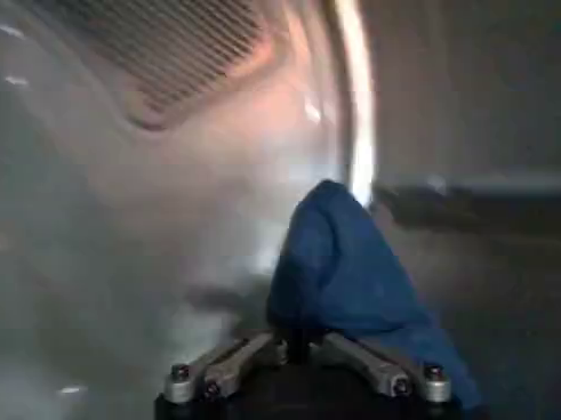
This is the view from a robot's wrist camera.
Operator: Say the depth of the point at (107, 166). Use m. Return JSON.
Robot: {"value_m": 0.187}
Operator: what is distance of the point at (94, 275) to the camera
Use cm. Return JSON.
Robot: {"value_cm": 18.7}
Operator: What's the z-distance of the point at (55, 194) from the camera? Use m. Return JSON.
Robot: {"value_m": 0.182}
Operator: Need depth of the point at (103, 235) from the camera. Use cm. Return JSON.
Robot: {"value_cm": 18.8}
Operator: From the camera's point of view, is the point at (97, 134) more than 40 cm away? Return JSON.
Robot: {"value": false}
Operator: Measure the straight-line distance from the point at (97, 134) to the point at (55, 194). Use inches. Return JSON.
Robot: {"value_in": 1.4}
